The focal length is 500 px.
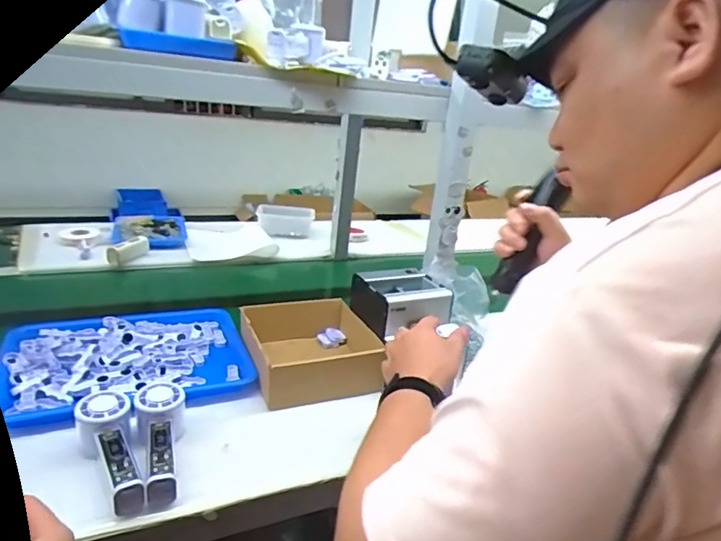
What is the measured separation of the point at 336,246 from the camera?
4.492ft

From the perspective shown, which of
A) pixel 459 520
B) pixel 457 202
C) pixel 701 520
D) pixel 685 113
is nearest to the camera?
pixel 701 520

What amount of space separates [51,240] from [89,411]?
86.4cm

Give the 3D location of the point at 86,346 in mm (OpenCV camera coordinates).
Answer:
(-420, 116, 765)

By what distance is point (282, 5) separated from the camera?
3.446ft

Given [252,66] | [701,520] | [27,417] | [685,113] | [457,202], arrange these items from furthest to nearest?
[457,202] → [252,66] → [27,417] → [685,113] → [701,520]

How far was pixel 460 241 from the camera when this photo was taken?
0.968 meters

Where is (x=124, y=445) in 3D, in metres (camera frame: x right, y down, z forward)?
(-0.266, 0.197, 0.560)

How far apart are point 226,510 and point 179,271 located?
2.554ft

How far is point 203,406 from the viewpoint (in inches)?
27.51

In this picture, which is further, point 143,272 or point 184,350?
point 143,272

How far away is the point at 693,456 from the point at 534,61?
13.64 inches

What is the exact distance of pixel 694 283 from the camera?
0.255 metres

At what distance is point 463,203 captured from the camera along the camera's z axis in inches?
36.01

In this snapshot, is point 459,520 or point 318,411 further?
point 318,411

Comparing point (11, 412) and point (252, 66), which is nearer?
point (11, 412)

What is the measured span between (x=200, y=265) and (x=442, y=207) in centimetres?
64.7

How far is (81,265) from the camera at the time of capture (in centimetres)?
115.9

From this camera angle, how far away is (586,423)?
0.252m

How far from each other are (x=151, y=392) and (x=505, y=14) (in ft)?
2.536

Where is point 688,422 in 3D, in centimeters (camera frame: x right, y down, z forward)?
(15.2, 7.1, 23.2)

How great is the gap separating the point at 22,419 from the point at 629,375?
2.241 ft

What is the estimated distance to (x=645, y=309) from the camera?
25.8 cm
